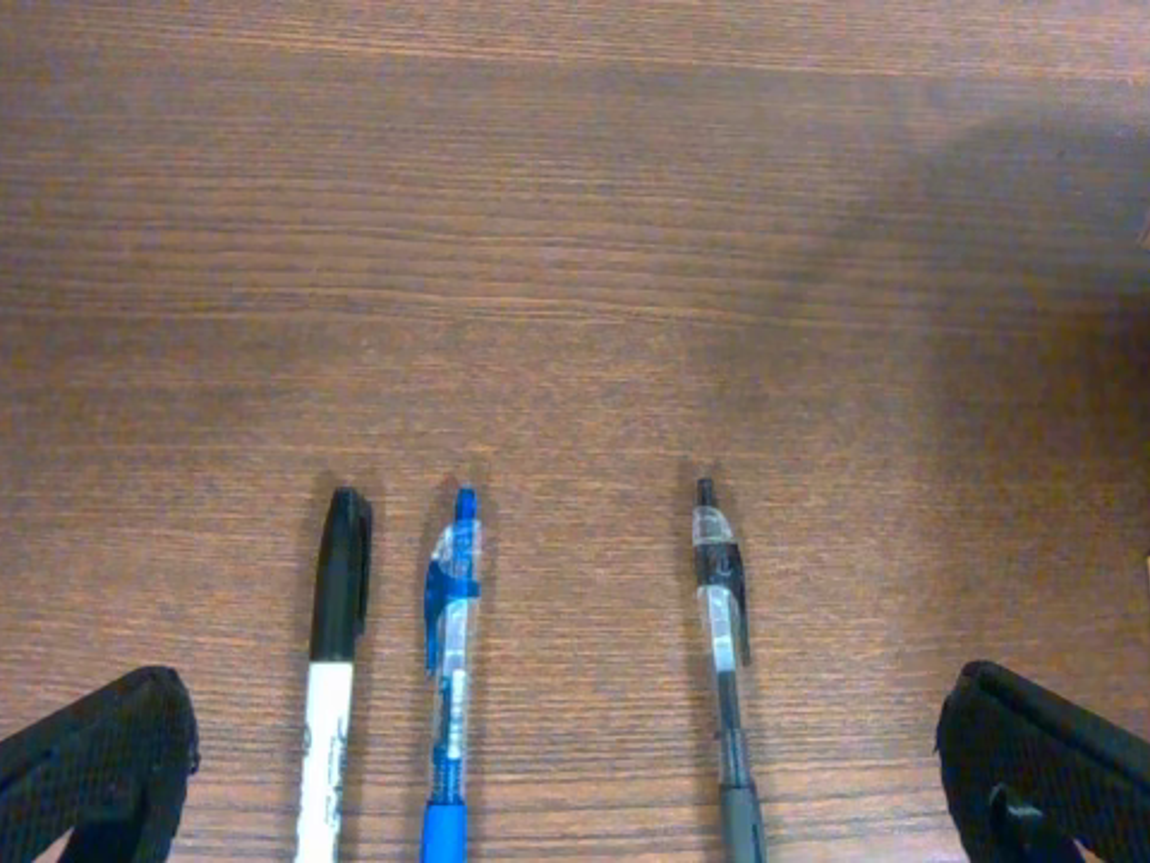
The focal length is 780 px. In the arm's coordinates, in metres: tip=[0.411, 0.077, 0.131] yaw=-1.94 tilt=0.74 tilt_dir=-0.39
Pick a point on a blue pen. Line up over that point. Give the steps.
Blue pen: pixel (451, 588)
Going straight down, the gripper lands at: (567, 680)
Offset right in the image ≈ -0.034 m
Offset up in the image ≈ 0.025 m
Image right, in the arm's axes = (cos(yaw), sin(yaw)) = (cos(-1.94), sin(-1.94)) = (-0.361, -0.933)
Image up, in the arm's axes = (-sin(yaw), cos(yaw)) = (0.933, -0.361)
Move = offset right × image right + offset up × image up = -0.034 × (-0.361, -0.933) + 0.025 × (0.933, -0.361) = (0.036, 0.023) m
Target = tip + move = (0.411, 0.077) + (0.036, 0.023) = (0.447, 0.100) m
Distance to move = √(0.036² + 0.023²) = 0.043 m
Already lined up (within 0.02 m)? 0.043 ≥ 0.02, so no
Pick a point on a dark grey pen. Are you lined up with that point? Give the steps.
Dark grey pen: pixel (717, 559)
Going straight down, the gripper lands at: (567, 680)
Offset right in the image ≈ 0.044 m
Offset up in the image ≈ 0.034 m
Image right, in the arm's axes = (cos(yaw), sin(yaw)) = (cos(-1.94), sin(-1.94)) = (-0.361, -0.933)
Image up, in the arm's axes = (-sin(yaw), cos(yaw)) = (0.933, -0.361)
Move = offset right × image right + offset up × image up = 0.044 × (-0.361, -0.933) + 0.034 × (0.933, -0.361) = (0.016, -0.053) m
Target = tip + move = (0.411, 0.077) + (0.016, -0.053) = (0.427, 0.024) m
Distance to move = √(0.016² + (-0.053)²) = 0.055 m
Lined up (within 0.02 m)? 0.055 ≥ 0.02, so no
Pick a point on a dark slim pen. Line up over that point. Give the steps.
Dark slim pen: pixel (346, 530)
Going straight down, the gripper lands at: (567, 680)
Offset right in the image ≈ -0.067 m
Offset up in the image ≈ 0.042 m
Image right, in the arm's axes = (cos(yaw), sin(yaw)) = (cos(-1.94), sin(-1.94)) = (-0.361, -0.933)
Image up, in the arm's axes = (-sin(yaw), cos(yaw)) = (0.933, -0.361)
Move = offset right × image right + offset up × image up = -0.067 × (-0.361, -0.933) + 0.042 × (0.933, -0.361) = (0.063, 0.047) m
Target = tip + move = (0.411, 0.077) + (0.063, 0.047) = (0.474, 0.124) m
Distance to move = √(0.063² + 0.047²) = 0.079 m
Already lined up (within 0.02 m)? 0.079 ≥ 0.02, so no
